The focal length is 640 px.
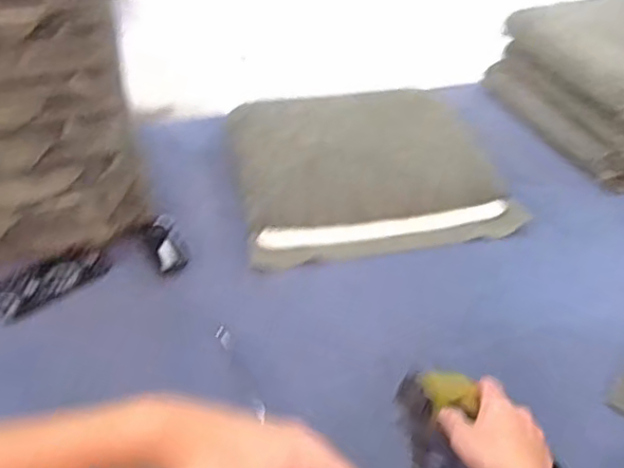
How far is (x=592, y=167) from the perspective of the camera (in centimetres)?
112.1

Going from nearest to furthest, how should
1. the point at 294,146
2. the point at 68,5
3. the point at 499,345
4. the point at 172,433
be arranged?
1. the point at 172,433
2. the point at 68,5
3. the point at 499,345
4. the point at 294,146

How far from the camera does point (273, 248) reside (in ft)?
3.20

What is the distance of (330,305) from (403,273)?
119 mm

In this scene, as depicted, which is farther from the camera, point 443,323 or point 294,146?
point 294,146

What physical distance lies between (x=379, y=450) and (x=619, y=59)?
0.86m

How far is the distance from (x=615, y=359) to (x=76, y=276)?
75.0 cm

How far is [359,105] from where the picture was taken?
1.24 meters

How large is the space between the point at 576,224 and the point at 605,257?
79 mm

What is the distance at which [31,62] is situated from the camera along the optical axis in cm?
78.0

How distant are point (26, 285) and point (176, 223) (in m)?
0.23

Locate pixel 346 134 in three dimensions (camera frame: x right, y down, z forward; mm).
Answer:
(62, -180, 1153)

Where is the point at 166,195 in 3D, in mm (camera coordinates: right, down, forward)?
(-235, -62, 1039)

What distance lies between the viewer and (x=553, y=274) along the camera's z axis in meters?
0.94

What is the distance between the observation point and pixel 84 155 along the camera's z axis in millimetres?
876

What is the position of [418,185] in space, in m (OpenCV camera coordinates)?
(0.181, -0.083, 1.089)

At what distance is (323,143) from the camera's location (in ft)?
3.70

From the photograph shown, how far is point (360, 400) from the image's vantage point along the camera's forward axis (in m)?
0.78

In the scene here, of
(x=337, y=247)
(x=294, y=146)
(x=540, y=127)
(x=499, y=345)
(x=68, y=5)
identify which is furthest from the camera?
(x=540, y=127)

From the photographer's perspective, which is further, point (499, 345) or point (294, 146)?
point (294, 146)

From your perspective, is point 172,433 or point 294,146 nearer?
point 172,433

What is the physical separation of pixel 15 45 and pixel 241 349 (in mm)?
467

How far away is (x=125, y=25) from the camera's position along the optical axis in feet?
7.30
